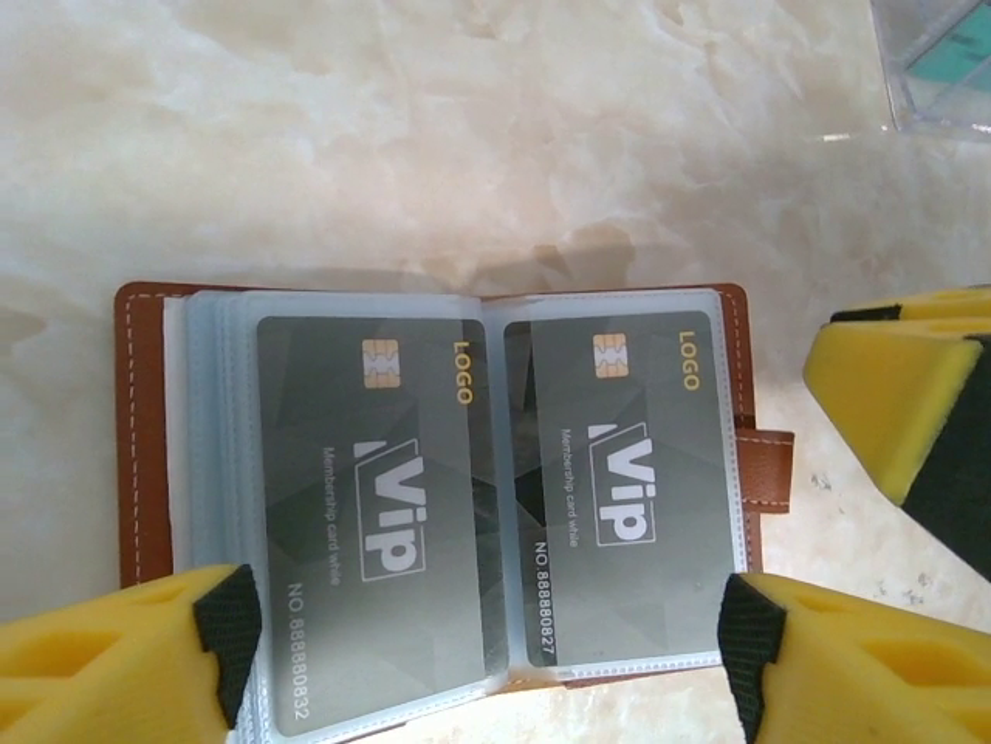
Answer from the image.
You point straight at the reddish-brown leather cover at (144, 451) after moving 0.068 m to the left and 0.006 m up.
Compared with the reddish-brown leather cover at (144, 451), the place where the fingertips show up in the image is lower.
